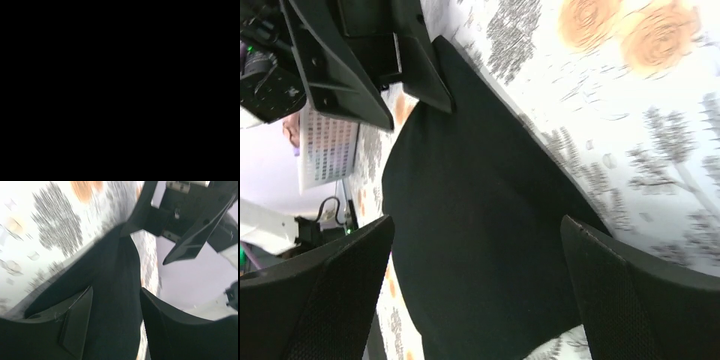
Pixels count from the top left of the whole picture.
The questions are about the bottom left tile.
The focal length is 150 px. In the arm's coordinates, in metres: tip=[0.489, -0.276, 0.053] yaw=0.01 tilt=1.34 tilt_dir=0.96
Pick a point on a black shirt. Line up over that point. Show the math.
Black shirt: pixel (111, 289)
Going straight down, the gripper lands at: (88, 288)
Gap right in the image: about 0.053 m
Gap up in the image: about -0.006 m
Image right, in the arm's axes = (cos(yaw), sin(yaw)) = (cos(0.01), sin(0.01)) = (1.000, 0.010)
Image up, in the arm's axes = (-sin(yaw), cos(yaw)) = (-0.010, 1.000)
Move = gap right * image right + gap up * image up = 0.053 * (1.000, 0.010) + (-0.006) * (-0.010, 1.000) = (0.053, -0.005) m
Target = tip + move = (0.489, -0.276) + (0.053, -0.005) = (0.542, -0.281) m
Length of the move = sqrt(0.053^2 + (-0.005)^2) = 0.053 m
Lined up before moving (within 0.02 m)? 0.053 >= 0.02, so no
